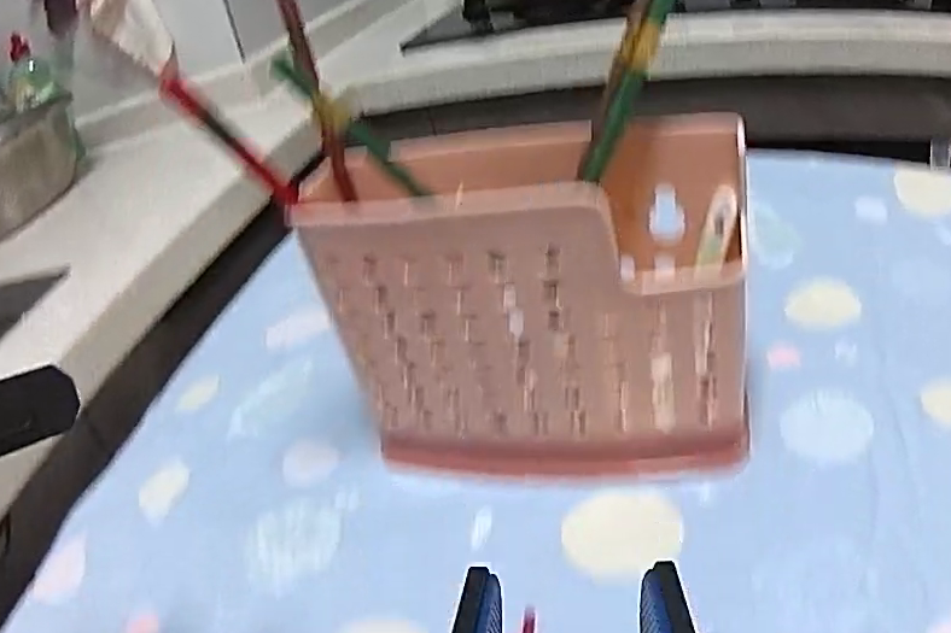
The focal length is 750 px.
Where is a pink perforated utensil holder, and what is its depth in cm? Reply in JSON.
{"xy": [526, 318], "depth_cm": 29.5}
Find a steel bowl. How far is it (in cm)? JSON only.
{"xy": [17, 165], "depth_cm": 65.5}
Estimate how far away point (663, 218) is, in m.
0.32
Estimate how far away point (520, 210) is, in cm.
26.1
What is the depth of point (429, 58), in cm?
79.7
